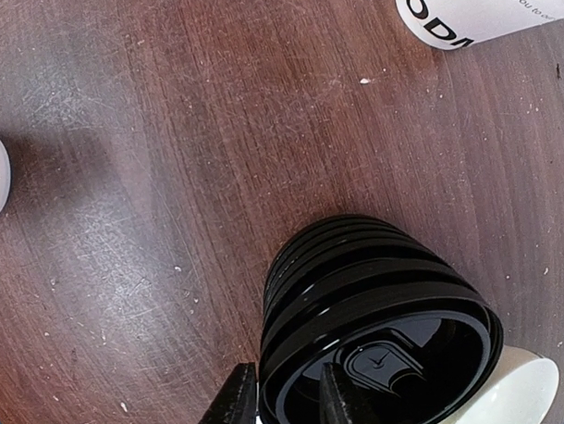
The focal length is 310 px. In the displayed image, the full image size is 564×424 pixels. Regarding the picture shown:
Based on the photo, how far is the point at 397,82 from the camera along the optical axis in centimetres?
16.8

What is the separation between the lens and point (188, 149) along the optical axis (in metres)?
0.16

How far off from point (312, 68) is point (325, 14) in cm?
3.7

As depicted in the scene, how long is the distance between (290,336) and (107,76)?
167mm

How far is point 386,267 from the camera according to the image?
3.75 inches

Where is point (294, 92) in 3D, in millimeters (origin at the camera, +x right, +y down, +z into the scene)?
(7, -66, 164)

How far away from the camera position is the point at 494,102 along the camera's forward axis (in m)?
0.18

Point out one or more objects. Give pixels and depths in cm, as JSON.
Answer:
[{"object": "top black lid", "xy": [389, 362], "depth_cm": 10.2}]

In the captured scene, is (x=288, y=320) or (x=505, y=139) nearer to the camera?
(x=288, y=320)

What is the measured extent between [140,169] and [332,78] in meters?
0.12

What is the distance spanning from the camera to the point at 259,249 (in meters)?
0.17

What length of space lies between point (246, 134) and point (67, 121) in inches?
4.32

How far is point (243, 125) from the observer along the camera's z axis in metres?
0.16

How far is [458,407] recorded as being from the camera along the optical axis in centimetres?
10.0

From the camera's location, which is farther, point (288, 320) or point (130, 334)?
point (130, 334)

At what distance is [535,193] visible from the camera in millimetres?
190

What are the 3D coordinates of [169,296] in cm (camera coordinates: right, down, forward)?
(-6.6, 5.0, 17.2)

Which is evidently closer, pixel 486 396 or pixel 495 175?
pixel 486 396
